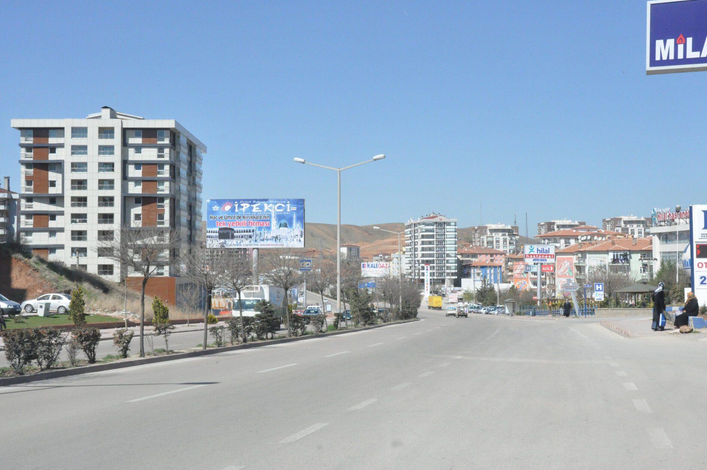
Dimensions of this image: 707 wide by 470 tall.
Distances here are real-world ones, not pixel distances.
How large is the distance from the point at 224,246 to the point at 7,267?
20.1m

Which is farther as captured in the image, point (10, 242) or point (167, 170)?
point (167, 170)

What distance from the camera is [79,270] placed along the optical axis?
217 ft

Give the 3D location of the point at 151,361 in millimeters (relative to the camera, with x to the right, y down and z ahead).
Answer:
(-5842, 3659, 19510)

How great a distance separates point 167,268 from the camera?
253 feet

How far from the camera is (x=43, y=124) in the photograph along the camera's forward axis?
3123 inches

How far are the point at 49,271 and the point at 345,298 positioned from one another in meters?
27.4

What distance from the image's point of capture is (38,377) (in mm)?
15326

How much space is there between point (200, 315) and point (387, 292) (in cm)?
1892

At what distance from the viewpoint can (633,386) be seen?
1246 centimetres

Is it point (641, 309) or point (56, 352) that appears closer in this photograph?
point (56, 352)

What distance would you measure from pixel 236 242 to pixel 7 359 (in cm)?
3892

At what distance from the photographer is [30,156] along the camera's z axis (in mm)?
79769

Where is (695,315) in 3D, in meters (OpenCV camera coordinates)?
(14.08, 3.32, 27.58)

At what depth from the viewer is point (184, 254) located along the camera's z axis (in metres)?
50.4

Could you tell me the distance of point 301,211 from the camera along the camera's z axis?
55.2m

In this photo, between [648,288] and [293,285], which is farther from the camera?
[648,288]

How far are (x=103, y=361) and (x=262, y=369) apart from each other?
478cm

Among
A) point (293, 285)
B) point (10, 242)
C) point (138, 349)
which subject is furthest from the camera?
point (10, 242)

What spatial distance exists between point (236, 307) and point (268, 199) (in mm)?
16629

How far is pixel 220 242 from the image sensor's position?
177ft

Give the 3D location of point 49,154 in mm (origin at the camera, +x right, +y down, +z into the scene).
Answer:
(-35736, -9404, 79561)

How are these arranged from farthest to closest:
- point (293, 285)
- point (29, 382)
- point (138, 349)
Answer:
point (293, 285), point (138, 349), point (29, 382)
